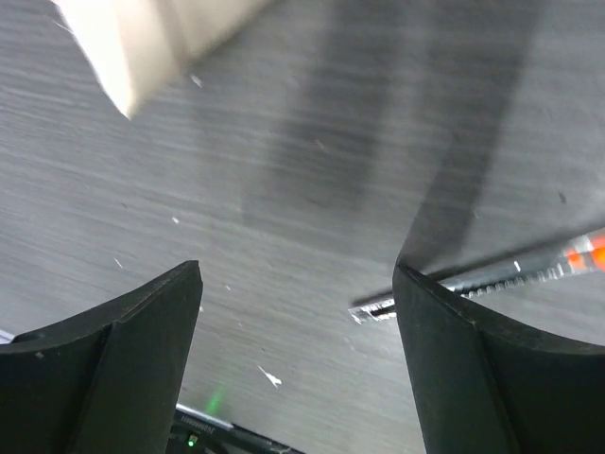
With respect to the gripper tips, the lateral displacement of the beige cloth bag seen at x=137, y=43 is forty millimetres left.
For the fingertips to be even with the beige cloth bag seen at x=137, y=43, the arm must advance fourteen millimetres.
